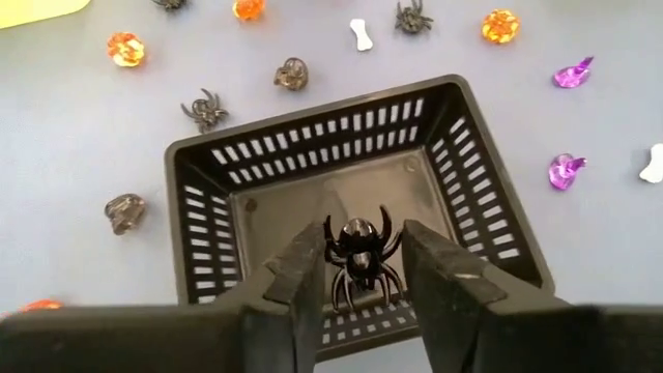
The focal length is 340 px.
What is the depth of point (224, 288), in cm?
17.4
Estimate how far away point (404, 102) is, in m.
0.18
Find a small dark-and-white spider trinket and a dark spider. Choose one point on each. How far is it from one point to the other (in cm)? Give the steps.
Small dark-and-white spider trinket: at (205, 113), depth ≈ 23.0 cm
Dark spider: at (410, 21), depth ≈ 24.3 cm
Offset across the image ≈ 15.9 cm
Depth offset = 24.3 - 23.0 = 1.3 cm
Distance = √(offset across the image² + depth offset²) = √(15.9² + 1.3²) = 16.0 cm
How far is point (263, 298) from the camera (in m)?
0.06
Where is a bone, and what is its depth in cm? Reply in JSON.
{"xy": [653, 172], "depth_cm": 20.1}
